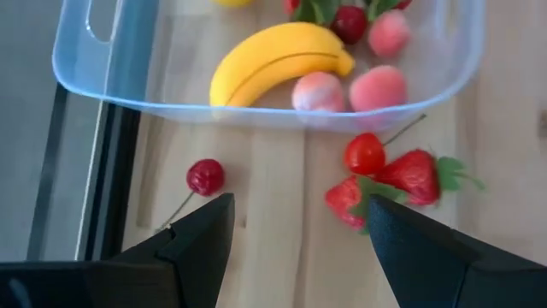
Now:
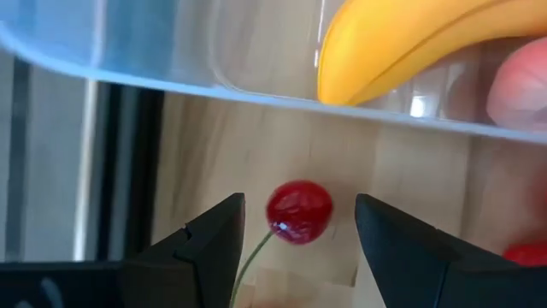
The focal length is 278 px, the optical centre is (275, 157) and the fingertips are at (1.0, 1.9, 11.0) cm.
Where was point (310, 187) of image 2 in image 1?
[210, 162]
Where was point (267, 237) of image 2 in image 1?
[191, 194]
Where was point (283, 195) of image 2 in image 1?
[195, 168]
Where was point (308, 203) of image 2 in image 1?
[208, 171]
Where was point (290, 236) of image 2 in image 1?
[199, 190]
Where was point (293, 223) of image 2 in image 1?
[200, 182]
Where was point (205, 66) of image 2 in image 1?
[159, 96]
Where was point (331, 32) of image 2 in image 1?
[215, 74]
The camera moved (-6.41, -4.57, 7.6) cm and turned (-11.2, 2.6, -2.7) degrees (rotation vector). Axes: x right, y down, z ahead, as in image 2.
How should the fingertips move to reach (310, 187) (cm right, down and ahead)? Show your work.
In image 1: (210, 162)
Lens distortion: small
Corrected for the turn = (210, 162) rotated by (11.2, -2.6, 2.7) degrees = (196, 103)
Parallax in x = 196 - 310 = -114 px
Pixels from centre = 196 - 275 = -79 px
Depth = (focal length · move right - pixels from centre · move ahead) / parallax = (278 · (-6.41) - (-79) · 7.6) / (-114) = (-1781.98 - (-600.4)) / (-114) = -1181.58 / (-114) = 10.4 cm
Right of the camera = (x - centre x) · depth / focal length = (310 - 275) · 10.4 / 278 = 1.3 cm
Down from the camera = (y - centre y) · depth / focal length = (187 - 157) · 10.4 / 278 = 1.1 cm
From the fingertips = (right, down, depth) - fingertips = (1.3, 1.1, 10.4) - (1.0, 1.9, 11.0) = (0.3, -0.8, -0.6) cm
Between the fingers? yes
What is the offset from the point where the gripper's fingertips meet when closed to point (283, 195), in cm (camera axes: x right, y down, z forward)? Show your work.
In image 1: (195, 168)
Lens distortion: small
Corrected for the turn = (195, 168) rotated by (11.2, -2.6, 2.7) degrees = (181, 109)
Parallax in x = 181 - 283 = -102 px
Pixels from centre = 181 - 275 = -94 px
Depth = (focal length · move right - pixels from centre · move ahead) / parallax = (278 · (-6.41) - (-94) · 7.6) / (-102) = (-1781.98 - (-714.4)) / (-102) = -1067.58 / (-102) = 10.5 cm
Right of the camera = (x - centre x) · depth / focal length = (283 - 275) · 10.5 / 278 = 0.3 cm
Down from the camera = (y - centre y) · depth / focal length = (195 - 157) · 10.5 / 278 = 1.4 cm
From the fingertips = (right, down, depth) - fingertips = (0.3, 1.4, 10.5) - (1.0, 1.9, 11.0) = (-0.7, -0.5, -0.5) cm
Between the fingers? yes
